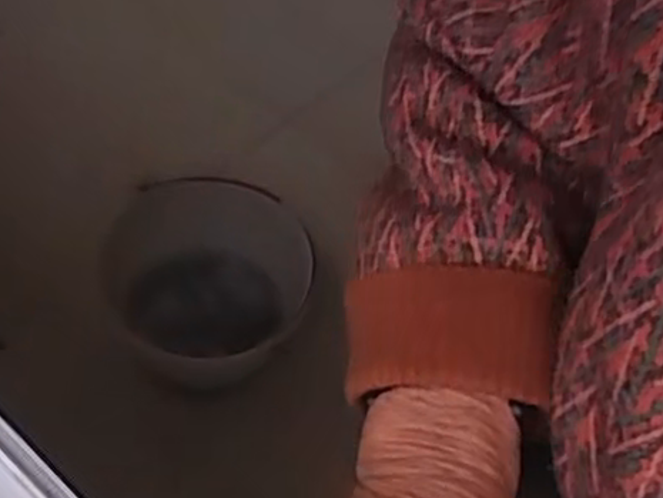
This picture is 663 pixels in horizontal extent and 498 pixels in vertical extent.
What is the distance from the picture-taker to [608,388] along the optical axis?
0.918 feet

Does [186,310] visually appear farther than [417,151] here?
Yes

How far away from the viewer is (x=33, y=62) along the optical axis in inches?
75.49

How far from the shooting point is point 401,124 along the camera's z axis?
0.385 metres

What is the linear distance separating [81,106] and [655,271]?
1.829 m

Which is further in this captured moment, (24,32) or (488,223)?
(24,32)

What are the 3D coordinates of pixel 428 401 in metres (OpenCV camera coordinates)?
(0.033, 0.052, 0.331)

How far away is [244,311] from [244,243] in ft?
0.340

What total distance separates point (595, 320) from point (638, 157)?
0.167 feet

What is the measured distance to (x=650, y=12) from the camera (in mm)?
266

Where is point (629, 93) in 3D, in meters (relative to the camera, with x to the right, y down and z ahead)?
(0.086, -0.045, 0.284)

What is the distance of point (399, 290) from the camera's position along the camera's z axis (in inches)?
13.66

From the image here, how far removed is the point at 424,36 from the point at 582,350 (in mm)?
158

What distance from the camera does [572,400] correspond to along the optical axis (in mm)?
301

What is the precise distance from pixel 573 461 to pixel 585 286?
6.2 cm

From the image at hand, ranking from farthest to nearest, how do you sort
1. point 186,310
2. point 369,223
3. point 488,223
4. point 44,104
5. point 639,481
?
point 44,104
point 186,310
point 369,223
point 488,223
point 639,481

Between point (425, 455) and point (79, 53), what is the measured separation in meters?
1.814

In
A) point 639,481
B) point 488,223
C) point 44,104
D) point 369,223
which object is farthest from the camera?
point 44,104

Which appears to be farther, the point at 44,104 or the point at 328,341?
the point at 44,104

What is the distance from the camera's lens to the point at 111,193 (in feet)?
5.915

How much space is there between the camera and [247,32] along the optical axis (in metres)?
2.251

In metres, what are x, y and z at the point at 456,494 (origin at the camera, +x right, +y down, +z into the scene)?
(0.040, 0.078, 0.307)

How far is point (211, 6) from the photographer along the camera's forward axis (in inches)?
85.89
